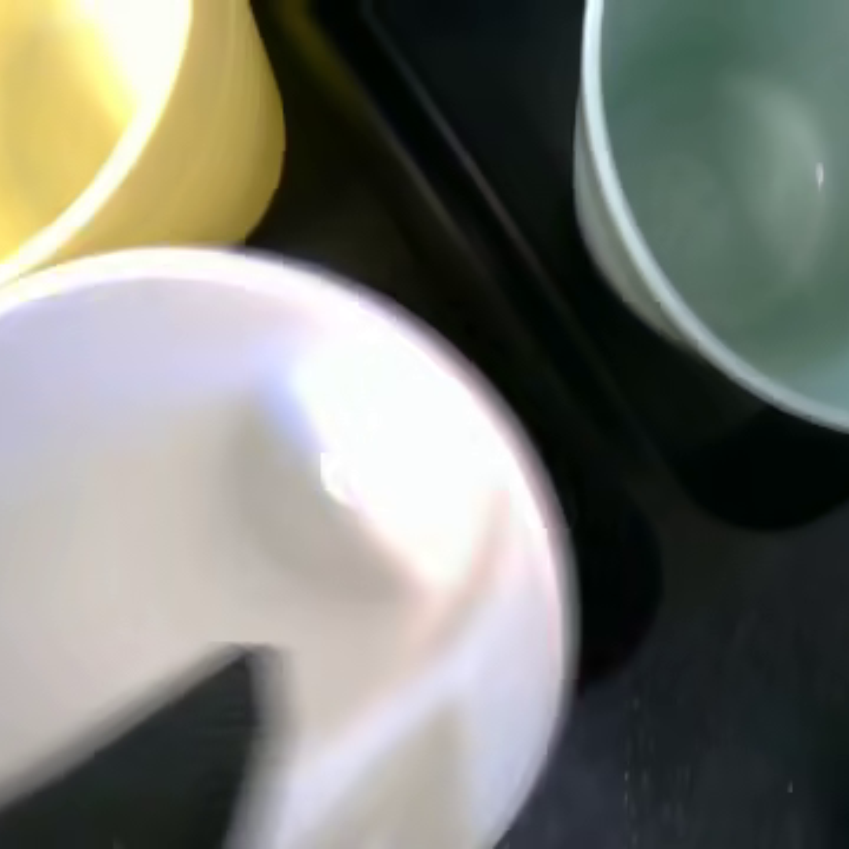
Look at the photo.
So is the yellow cup near (31, 133) left of the fingers, or right of them? Reply in plain English. Left, I think.
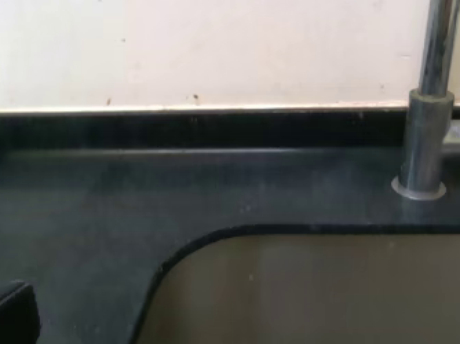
So is the faucet near (440, 138) left of the fingers, or right of them? Reply in plain English. Right, I think.
